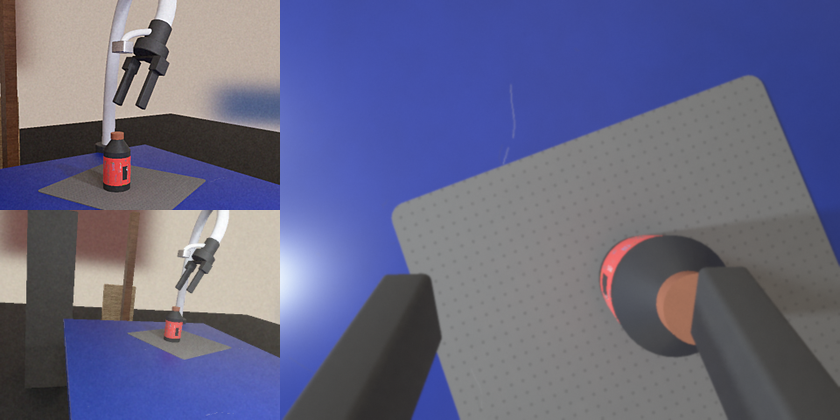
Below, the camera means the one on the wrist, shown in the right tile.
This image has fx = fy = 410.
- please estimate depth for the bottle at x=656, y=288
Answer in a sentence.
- From the look of it, the bottle at x=656, y=288 is 19.0 centimeters from the camera.
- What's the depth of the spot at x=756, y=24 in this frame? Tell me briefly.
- The spot at x=756, y=24 is at a depth of 31.5 centimeters.
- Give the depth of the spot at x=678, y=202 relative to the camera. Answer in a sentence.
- Relative to the camera, the spot at x=678, y=202 sits at a depth of 30.4 centimeters.
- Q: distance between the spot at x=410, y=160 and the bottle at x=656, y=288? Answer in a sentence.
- In the real scene, the spot at x=410, y=160 and the bottle at x=656, y=288 are separated by 21.3 centimeters, point to point.
